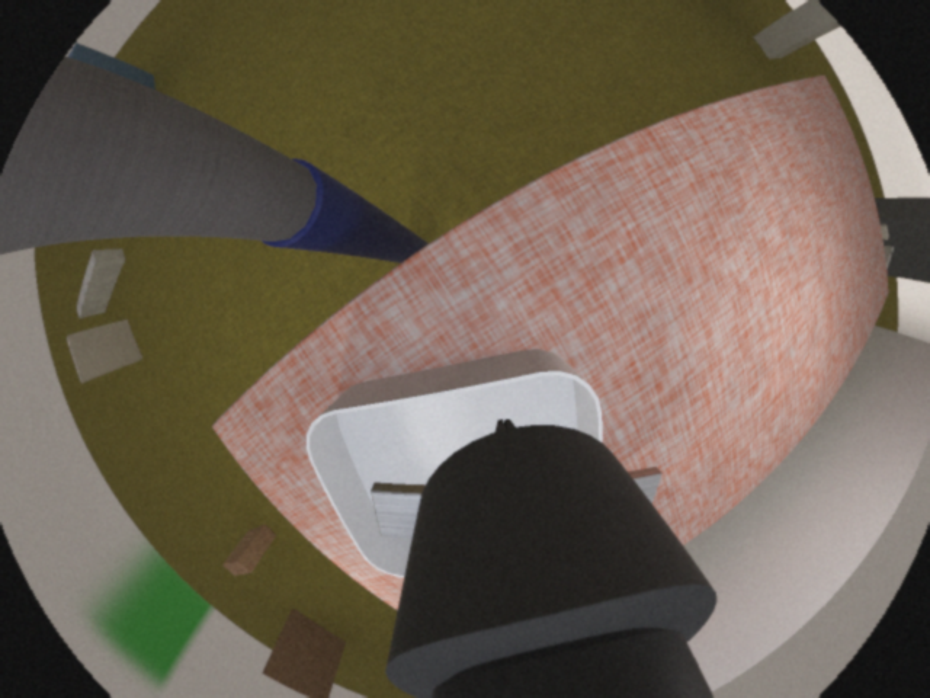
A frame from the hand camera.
Which is closer to the gripper's jaws: the surface at column 661, row 313, or the bin at column 433, row 431? The bin at column 433, row 431.
In the gripper frame, how far must I translate up or down so I'm aligned with the surface at column 590, row 183? 17.6 centimeters up.
Left/right offset of the surface at column 590, row 183 with respect to the end effector? 9.5 centimeters right.
How far above or below the gripper's pointing line is the surface at column 635, row 281 in the wrist camera image? 8.5 centimeters up.
